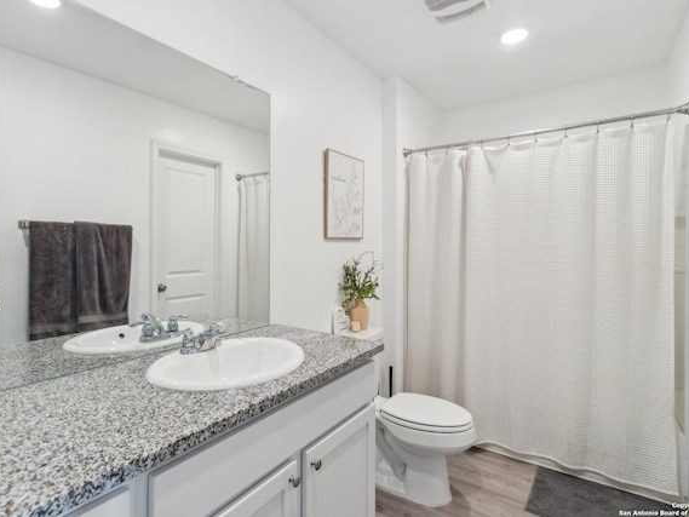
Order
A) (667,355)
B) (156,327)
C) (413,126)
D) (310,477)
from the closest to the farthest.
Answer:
(310,477) < (156,327) < (667,355) < (413,126)

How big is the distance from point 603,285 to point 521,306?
42 cm

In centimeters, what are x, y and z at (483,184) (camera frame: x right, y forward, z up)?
(85, 233, 45)

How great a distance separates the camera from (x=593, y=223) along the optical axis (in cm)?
203

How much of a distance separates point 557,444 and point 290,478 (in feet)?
5.91

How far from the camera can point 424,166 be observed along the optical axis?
2.53 meters

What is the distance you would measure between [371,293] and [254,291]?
81 cm

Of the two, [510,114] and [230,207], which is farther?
[510,114]

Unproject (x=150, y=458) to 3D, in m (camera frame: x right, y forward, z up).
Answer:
(-0.34, 0.65, -0.35)

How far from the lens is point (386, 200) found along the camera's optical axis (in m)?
2.58

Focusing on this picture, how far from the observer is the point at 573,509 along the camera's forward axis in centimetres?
180

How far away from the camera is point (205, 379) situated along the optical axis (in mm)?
1219

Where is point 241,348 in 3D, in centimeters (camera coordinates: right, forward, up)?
(-38, 137, -33)

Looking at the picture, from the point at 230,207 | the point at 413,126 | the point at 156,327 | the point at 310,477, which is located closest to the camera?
the point at 310,477

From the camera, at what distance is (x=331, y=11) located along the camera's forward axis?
1.85 m

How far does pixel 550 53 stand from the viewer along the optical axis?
2265 mm

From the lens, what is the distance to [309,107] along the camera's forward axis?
1.96 metres

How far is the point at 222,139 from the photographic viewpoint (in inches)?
59.8

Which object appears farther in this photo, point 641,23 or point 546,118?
point 546,118

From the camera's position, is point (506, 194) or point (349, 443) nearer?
point (349, 443)

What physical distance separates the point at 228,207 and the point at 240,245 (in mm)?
169

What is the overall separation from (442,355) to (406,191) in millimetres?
1126

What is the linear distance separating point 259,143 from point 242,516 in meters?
1.38
